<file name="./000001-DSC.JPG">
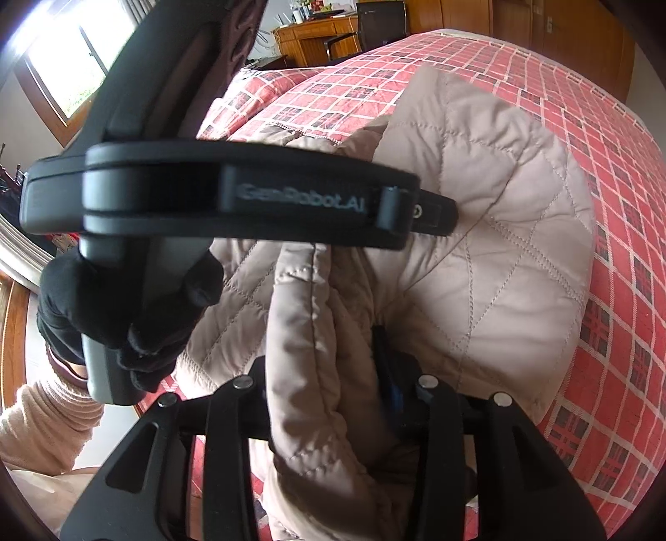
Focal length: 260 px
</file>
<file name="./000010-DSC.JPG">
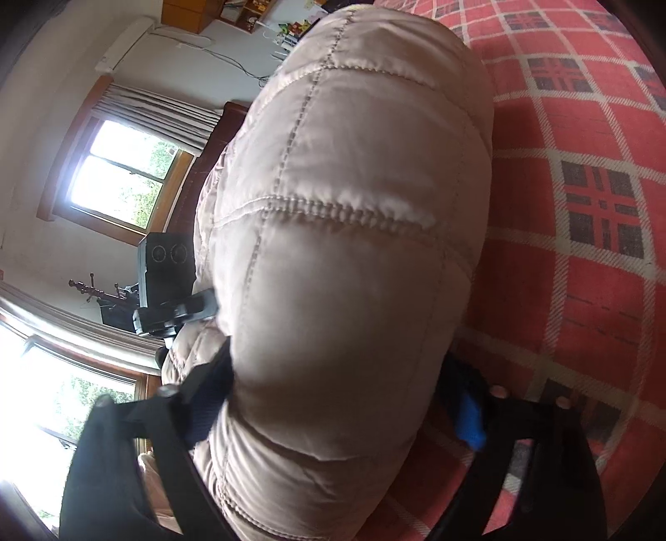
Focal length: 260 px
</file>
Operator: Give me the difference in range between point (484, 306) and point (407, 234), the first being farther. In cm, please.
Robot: 2.9 centimetres farther.
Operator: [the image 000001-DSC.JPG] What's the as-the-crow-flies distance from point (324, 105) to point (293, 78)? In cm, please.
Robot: Estimated: 23.4 centimetres.
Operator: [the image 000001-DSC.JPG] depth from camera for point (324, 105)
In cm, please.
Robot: 33.9 centimetres from the camera.
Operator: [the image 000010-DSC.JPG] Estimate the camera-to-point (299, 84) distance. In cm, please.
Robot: Around 7.5 centimetres.
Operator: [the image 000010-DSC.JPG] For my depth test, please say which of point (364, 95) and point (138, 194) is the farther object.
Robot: Point (138, 194) is more distant.
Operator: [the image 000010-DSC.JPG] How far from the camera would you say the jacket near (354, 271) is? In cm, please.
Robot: The camera is 6.2 centimetres from the jacket near (354, 271).
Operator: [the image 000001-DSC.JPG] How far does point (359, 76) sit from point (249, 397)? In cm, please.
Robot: They're about 51.2 centimetres apart.
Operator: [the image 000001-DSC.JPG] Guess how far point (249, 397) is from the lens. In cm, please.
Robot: 7.4 centimetres from the camera.
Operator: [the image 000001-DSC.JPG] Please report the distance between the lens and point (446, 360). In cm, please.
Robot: The camera is 11.1 centimetres from point (446, 360).
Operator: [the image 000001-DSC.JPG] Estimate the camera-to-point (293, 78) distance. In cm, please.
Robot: Point (293, 78) sits about 45.8 centimetres away.
